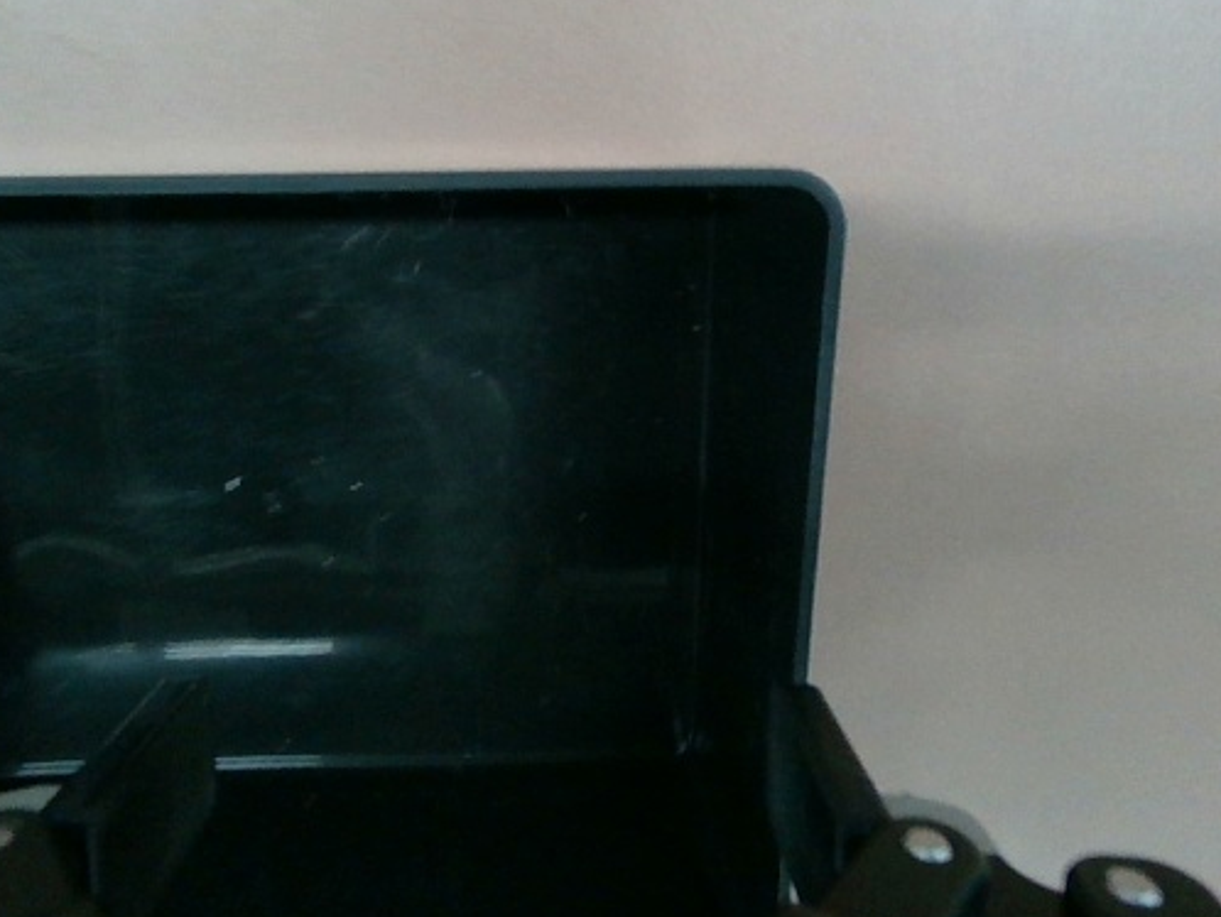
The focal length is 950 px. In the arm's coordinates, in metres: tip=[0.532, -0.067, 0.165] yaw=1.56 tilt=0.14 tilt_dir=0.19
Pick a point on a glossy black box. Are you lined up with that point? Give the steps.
Glossy black box: pixel (812, 408)
Where the gripper would land: (512, 414)
Offset right in the image ≈ 0.073 m
Offset up in the image ≈ 0.032 m
Image right, in the arm's axes = (cos(yaw), sin(yaw)) = (cos(1.56), sin(1.56)) = (0.011, 1.000)
Image up, in the arm's axes = (-sin(yaw), cos(yaw)) = (-1.000, 0.011)
Move = offset right * image right + offset up * image up = 0.073 * (0.011, 1.000) + 0.032 * (-1.000, 0.011) = (-0.031, 0.073) m
Target = tip + move = (0.532, -0.067) + (-0.031, 0.073) = (0.501, 0.006) m
Length of the move = sqrt((-0.031)^2 + 0.073^2) = 0.079 m
Lined up (within 0.02 m)? 0.079 >= 0.02, so no
